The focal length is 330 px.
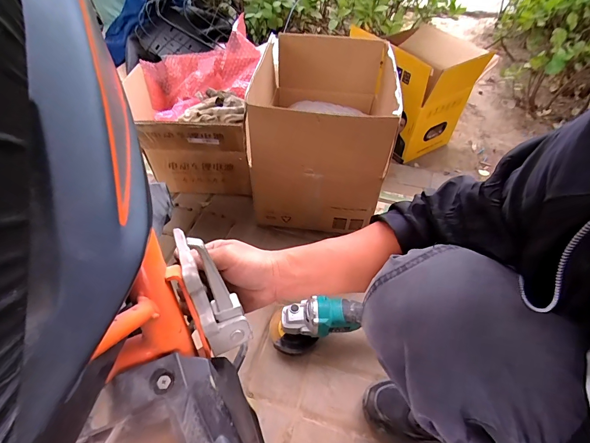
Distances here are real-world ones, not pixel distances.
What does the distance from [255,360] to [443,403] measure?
458 millimetres

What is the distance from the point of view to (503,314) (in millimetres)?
250

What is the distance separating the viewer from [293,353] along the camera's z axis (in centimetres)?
64.9

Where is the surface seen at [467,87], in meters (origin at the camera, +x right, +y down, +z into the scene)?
(0.544, -0.425, 1.048)

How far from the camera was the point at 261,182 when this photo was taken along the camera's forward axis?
30.03 inches

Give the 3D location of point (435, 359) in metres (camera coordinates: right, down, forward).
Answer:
(0.104, 0.103, 0.246)

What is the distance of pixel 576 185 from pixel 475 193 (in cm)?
10.7

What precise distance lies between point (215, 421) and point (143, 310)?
0.362 ft

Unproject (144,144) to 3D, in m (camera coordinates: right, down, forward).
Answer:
(-0.383, -0.197, 0.842)

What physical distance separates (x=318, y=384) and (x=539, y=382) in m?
0.42

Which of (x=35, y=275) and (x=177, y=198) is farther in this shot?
(x=177, y=198)

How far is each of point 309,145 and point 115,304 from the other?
1.852ft

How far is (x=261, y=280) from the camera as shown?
356 millimetres

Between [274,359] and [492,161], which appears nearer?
[274,359]

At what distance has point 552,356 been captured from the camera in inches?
10.38

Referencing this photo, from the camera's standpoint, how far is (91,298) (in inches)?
5.37

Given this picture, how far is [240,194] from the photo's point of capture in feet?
3.20

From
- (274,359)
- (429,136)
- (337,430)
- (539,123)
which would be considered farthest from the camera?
(539,123)

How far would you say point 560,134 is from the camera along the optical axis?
241mm

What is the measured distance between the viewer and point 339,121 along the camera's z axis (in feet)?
2.00

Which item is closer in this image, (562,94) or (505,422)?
(505,422)

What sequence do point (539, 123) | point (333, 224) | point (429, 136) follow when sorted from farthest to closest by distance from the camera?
point (539, 123) → point (429, 136) → point (333, 224)

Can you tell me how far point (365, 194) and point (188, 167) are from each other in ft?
1.57
